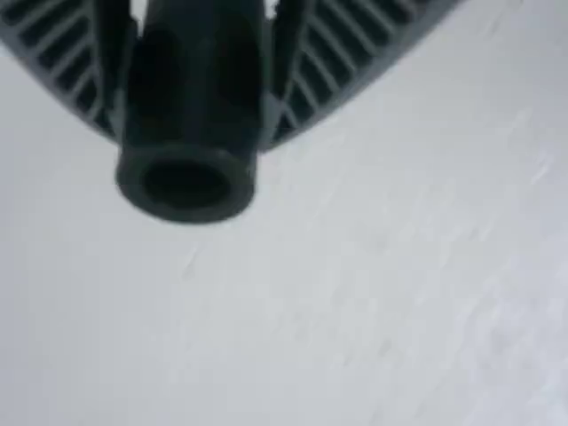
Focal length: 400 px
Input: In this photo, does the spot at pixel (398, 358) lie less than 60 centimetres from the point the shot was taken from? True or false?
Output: true
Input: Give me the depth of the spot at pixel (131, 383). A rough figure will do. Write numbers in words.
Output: twenty-seven centimetres
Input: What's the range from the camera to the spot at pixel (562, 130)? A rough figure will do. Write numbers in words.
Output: twenty-three centimetres
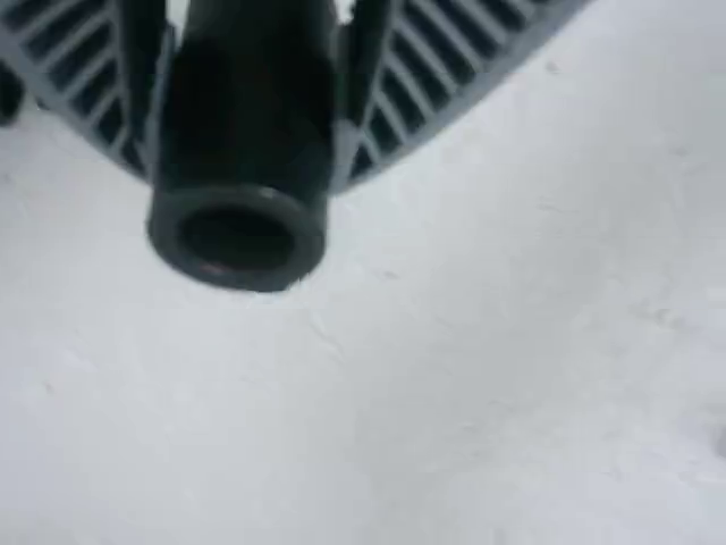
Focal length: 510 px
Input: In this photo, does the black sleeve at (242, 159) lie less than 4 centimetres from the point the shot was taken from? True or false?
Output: false
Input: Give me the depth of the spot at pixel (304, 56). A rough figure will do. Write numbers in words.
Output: eleven centimetres
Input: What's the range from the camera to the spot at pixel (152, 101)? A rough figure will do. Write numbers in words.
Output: eleven centimetres
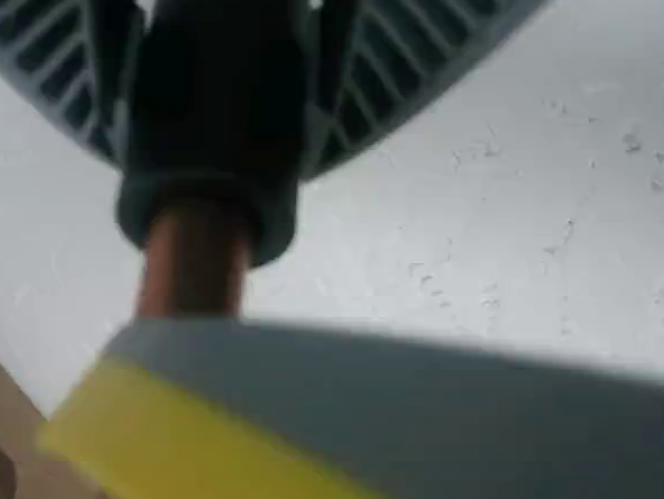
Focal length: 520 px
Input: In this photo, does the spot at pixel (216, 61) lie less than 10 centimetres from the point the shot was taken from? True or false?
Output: true
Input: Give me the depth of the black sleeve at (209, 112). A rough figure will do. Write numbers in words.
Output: seven centimetres
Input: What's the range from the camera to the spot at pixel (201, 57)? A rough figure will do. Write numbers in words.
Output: seven centimetres
